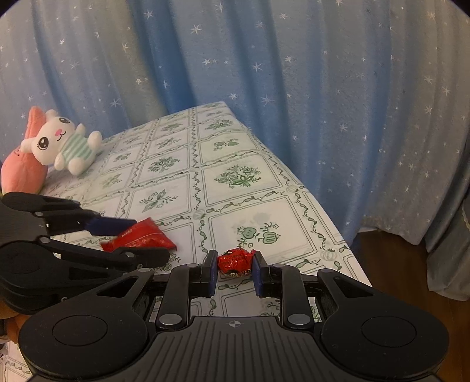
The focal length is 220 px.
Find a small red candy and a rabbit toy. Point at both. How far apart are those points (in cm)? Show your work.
Small red candy: pixel (236, 261), depth ≈ 13.0 cm
Rabbit toy: pixel (65, 143), depth ≈ 35.0 cm
Gap in the image plane ≈ 39.2 cm
Depth gap = 35.0 - 13.0 = 22.0 cm
Distance = sqrt(gap in the image plane^2 + depth gap^2) = sqrt(39.2^2 + 22.0^2) = 45.0 cm
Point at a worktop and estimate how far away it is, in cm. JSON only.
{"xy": [235, 182], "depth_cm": 25.5}
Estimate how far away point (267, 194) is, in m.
0.231
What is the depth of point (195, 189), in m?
0.260
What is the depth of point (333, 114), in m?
0.563
